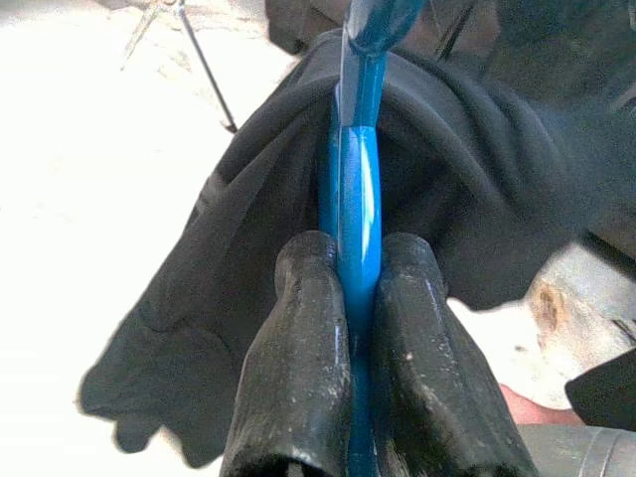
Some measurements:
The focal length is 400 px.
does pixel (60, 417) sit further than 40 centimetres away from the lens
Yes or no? Yes.
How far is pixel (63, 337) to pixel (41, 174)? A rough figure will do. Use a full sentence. Taking depth into account, pixel (63, 337) and pixel (41, 174) are 41 centimetres apart.
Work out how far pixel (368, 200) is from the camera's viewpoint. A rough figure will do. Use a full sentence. Measured from the camera, pixel (368, 200) is 8 centimetres away.
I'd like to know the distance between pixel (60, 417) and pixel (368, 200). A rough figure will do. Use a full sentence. A straight line from pixel (60, 417) to pixel (368, 200) would be 78 centimetres long.
